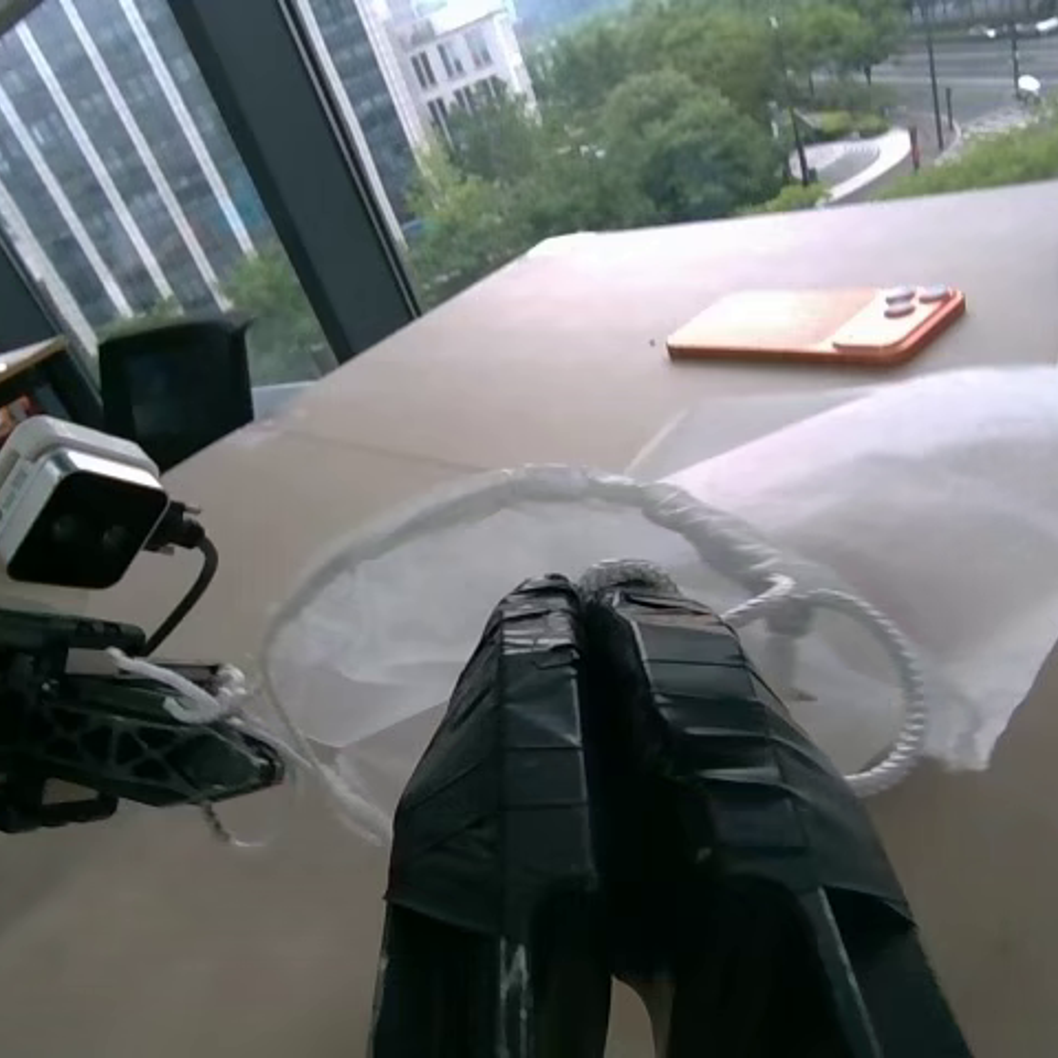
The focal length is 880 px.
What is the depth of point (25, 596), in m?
0.264
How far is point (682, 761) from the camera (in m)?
0.061
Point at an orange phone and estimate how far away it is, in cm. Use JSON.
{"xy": [869, 325], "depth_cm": 42.4}
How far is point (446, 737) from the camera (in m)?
0.069
